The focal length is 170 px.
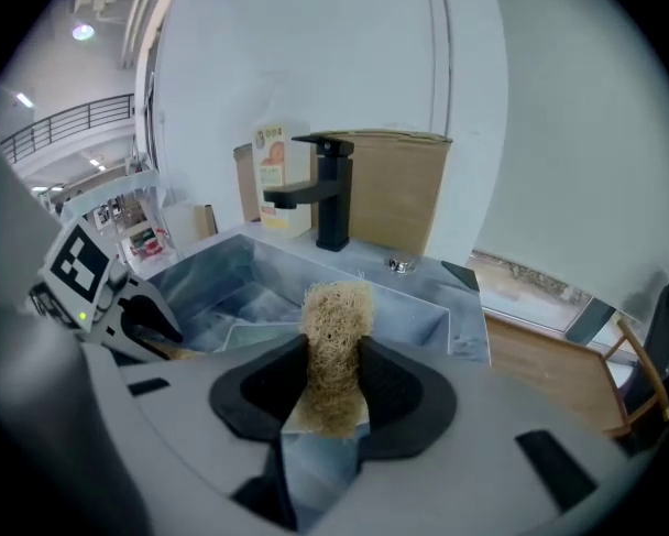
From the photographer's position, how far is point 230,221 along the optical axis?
0.664 metres

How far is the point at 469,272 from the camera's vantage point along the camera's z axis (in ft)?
0.796

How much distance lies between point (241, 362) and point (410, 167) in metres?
0.320

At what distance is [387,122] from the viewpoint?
0.237 m

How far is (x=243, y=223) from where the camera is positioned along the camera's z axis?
15.17 inches

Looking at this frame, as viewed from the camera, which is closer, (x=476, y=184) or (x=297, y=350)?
(x=297, y=350)

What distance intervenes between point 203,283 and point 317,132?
398 mm

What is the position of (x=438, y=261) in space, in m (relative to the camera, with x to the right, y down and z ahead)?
(0.188, -0.010, 0.271)

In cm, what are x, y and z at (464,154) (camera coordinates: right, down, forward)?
(20.8, -17.8, 18.9)

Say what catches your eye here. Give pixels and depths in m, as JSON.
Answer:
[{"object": "black faucet", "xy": [328, 196], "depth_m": 0.201}]

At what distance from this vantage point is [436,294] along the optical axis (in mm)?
203

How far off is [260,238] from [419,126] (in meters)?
0.371

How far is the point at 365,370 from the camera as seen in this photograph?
0.318ft

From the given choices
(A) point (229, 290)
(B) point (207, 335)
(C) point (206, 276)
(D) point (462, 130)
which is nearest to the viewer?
(D) point (462, 130)

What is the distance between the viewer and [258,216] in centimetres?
52.5

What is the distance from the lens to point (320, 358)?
10.3 cm

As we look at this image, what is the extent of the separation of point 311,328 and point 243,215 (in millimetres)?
619
